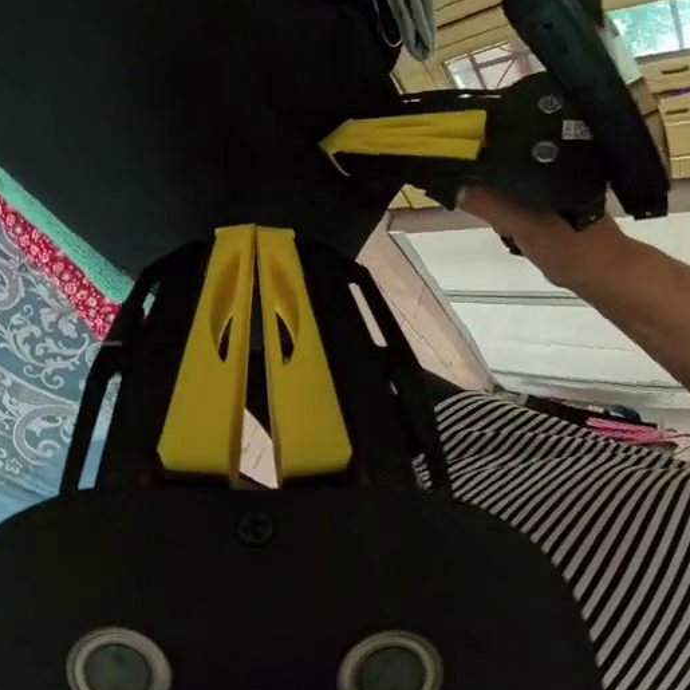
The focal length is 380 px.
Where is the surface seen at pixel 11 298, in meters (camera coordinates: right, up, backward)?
(-0.676, 0.057, -0.568)

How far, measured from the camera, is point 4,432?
581 mm

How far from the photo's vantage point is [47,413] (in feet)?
2.136

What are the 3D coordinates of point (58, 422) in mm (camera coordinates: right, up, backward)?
(-604, -209, -669)

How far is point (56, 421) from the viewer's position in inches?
26.25

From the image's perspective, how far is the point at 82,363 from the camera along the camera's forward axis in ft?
2.320

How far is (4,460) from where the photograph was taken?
0.581 meters

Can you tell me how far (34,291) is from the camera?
0.605 meters

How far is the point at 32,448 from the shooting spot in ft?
2.064

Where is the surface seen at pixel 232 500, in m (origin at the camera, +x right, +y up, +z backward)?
(-0.017, -0.026, -0.057)

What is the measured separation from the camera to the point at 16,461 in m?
0.601

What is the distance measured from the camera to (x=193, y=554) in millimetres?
50
